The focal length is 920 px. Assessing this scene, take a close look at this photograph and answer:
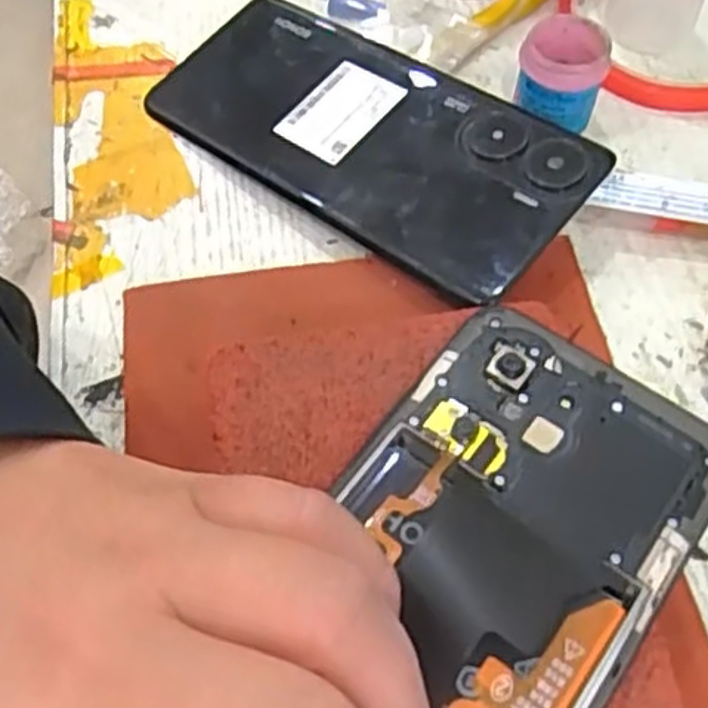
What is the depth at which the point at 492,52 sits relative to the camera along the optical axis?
0.364 m

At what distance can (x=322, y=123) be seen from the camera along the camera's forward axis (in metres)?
0.321

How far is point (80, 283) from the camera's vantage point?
304mm

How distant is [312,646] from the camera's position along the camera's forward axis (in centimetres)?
16.5

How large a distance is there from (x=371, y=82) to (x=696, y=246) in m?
0.126

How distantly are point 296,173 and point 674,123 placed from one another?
14.4cm

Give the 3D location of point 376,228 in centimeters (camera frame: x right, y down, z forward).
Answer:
(0.7, -4.2, 29.6)

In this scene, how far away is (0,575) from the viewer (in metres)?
0.175

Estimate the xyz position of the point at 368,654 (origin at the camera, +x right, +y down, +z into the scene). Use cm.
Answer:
(0.2, 5.2, 16.7)

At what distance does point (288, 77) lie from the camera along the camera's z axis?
13.20 inches

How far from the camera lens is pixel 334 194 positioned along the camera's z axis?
12.05 inches

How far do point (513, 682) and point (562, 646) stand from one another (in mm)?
13

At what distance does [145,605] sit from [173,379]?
11.7cm

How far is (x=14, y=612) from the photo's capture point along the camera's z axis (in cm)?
17.0

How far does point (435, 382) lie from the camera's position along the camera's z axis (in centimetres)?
24.1

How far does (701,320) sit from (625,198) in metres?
0.045

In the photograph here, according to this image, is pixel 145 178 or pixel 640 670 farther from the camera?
pixel 145 178

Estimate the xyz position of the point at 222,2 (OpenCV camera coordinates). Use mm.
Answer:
(-56, -149, 374)

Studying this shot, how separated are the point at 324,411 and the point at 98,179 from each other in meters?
0.142
